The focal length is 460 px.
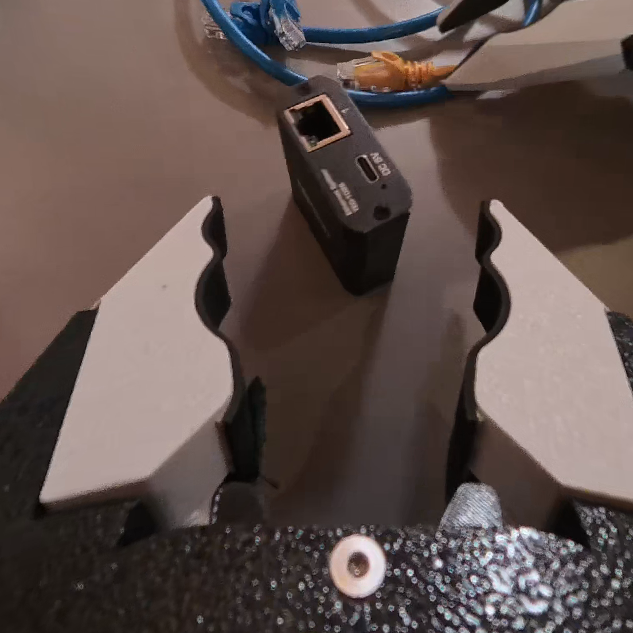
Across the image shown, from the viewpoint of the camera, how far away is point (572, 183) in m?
0.168

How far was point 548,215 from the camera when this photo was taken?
0.165 metres

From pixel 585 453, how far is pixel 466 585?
0.091 ft

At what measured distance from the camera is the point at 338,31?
7.26 inches

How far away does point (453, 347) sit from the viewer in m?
0.154

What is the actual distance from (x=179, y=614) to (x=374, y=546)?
0.021 meters

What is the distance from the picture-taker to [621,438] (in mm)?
67

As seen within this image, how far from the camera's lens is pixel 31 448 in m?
0.072

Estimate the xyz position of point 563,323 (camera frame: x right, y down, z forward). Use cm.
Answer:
(4.7, 0.0, 8.5)

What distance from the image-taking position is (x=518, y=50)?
0.144 m

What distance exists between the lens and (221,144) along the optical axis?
18.2 centimetres

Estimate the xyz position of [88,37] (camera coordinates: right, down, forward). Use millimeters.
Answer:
(-103, -129, 201)

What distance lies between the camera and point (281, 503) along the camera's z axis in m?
0.146

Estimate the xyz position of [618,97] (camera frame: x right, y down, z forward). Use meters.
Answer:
(0.132, -0.096, 0.177)
